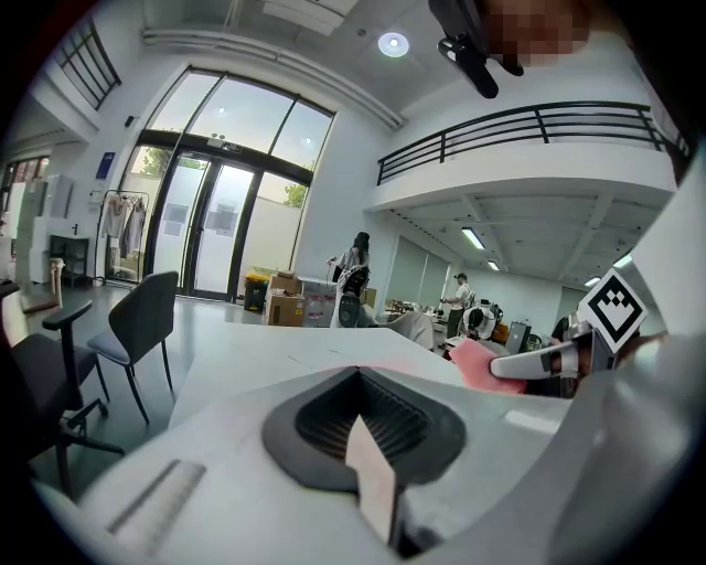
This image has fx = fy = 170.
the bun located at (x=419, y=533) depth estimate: bun not visible
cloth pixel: (x=477, y=364)
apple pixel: not in the image
